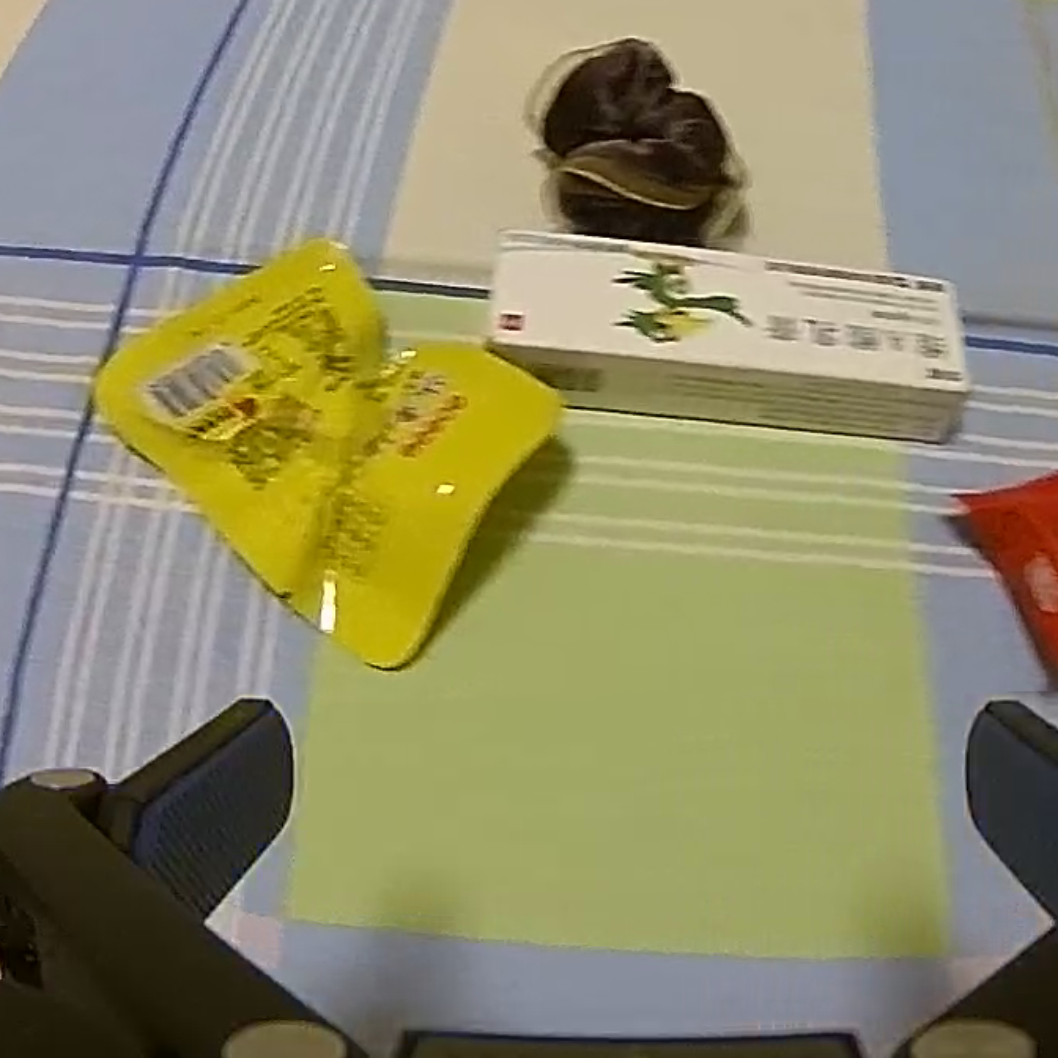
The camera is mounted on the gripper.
Question: If you rotated this photo by 180 degrees, would the dark hair scrunchie be the higher of the two, compared with the yellow snack packet @ column 331, row 441?
Answer: no

Question: A scanner reads this picture one horizontal line at a time, beginning with the bottom line. Which of the dark hair scrunchie or the yellow snack packet @ column 331, row 441 does it reach first?
Answer: the yellow snack packet

Question: Which half of the frame is the worse place to drop a tool that must not touch the yellow snack packet @ column 331, row 441, right or left?
Answer: left

Question: If the image is turned a quarter turn counterclockwise, does the dark hair scrunchie end up higher or lower than the yellow snack packet @ column 331, row 441?
Answer: higher

